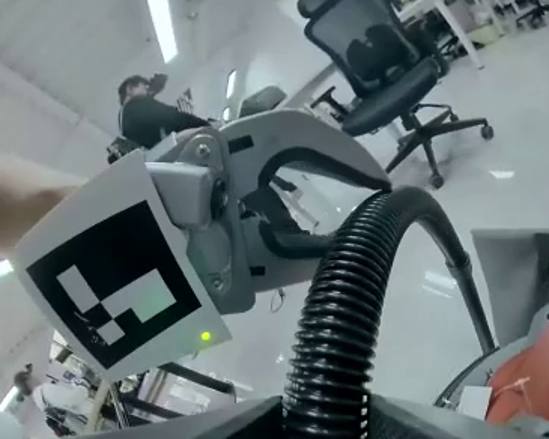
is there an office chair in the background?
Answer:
Yes, a dark one.
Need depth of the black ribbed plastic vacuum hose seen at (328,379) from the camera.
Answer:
0.061 metres or so.
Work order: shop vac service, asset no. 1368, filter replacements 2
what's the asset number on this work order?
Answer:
The asset number is 1368.
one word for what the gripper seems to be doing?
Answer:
Grasping
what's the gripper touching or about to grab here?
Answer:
Its open jaws are right up against a black ribbed hose.
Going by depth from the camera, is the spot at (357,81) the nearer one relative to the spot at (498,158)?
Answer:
no
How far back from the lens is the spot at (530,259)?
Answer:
Its depth is about 0.161 metres.
